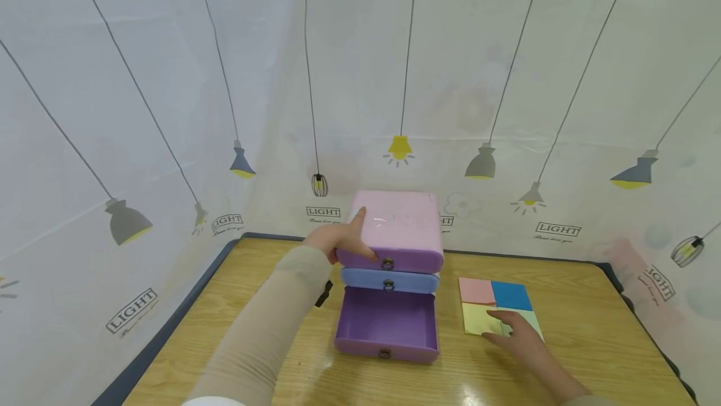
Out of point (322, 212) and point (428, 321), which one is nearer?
point (428, 321)

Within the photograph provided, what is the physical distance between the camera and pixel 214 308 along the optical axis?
0.656 metres

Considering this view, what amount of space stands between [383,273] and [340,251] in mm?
107

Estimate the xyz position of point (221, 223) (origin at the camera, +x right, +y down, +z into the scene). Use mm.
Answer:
(-366, 60, 751)

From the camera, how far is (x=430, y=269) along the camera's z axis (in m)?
0.528

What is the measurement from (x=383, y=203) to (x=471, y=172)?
21.9cm

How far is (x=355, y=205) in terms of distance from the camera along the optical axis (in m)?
0.635

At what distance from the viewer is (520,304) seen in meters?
0.630

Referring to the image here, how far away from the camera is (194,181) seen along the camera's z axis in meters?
0.588

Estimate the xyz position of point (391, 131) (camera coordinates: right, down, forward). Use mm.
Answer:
(67, -172, 605)

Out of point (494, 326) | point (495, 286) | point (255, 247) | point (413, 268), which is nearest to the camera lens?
point (413, 268)

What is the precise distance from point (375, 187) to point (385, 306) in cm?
30.9

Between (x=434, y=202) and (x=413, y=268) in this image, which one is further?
(x=434, y=202)

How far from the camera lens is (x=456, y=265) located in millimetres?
744

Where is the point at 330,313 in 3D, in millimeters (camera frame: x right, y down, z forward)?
(-66, 277, 639)

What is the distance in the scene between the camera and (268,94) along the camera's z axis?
571mm

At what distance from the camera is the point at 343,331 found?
1.944 ft

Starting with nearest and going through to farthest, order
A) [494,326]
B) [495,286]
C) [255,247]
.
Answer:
[494,326], [495,286], [255,247]

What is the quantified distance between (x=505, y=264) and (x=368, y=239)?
42.4 cm

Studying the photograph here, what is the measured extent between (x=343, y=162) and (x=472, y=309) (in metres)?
0.469

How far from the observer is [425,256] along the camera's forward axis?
0.516 meters

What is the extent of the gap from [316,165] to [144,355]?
0.557 metres

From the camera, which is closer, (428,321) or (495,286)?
(428,321)
